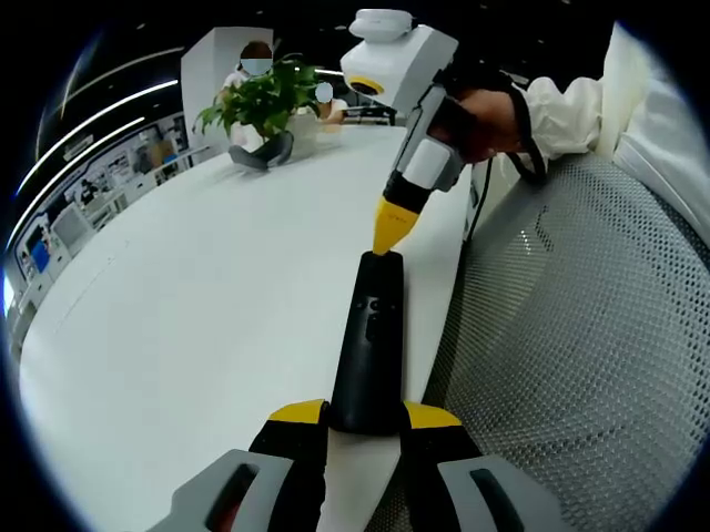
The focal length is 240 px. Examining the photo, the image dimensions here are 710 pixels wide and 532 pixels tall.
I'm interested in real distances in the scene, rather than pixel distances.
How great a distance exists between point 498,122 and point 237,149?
0.506 m

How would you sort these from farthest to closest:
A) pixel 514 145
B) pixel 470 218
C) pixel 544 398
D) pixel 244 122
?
pixel 244 122, pixel 470 218, pixel 514 145, pixel 544 398

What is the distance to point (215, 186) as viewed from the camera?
0.437m

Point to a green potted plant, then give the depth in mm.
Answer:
(261, 100), 406 mm

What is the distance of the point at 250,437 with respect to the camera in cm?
10.2

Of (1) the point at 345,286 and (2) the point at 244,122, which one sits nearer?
(1) the point at 345,286

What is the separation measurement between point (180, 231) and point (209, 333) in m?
0.257

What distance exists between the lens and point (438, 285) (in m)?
0.193

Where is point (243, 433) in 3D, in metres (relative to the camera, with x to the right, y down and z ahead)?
(-0.072, 0.088, 0.103)

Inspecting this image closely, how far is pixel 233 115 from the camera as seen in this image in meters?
0.434

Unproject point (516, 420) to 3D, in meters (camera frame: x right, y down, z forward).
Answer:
(0.076, 0.069, 0.086)

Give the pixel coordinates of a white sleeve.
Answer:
(566, 105)

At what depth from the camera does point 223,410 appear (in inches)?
4.39

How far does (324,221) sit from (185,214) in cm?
30.6

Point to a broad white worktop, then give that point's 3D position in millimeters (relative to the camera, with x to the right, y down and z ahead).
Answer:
(189,333), at (-149, 41, 152)

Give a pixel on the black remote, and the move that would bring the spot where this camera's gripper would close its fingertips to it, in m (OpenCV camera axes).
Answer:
[372,344], offset (0.006, -0.016, 0.008)

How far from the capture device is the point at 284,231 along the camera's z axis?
26.1 centimetres

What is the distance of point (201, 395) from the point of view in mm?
116

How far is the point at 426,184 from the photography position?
0.453ft

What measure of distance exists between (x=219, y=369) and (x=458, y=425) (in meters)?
0.151

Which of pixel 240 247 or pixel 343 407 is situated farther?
pixel 240 247
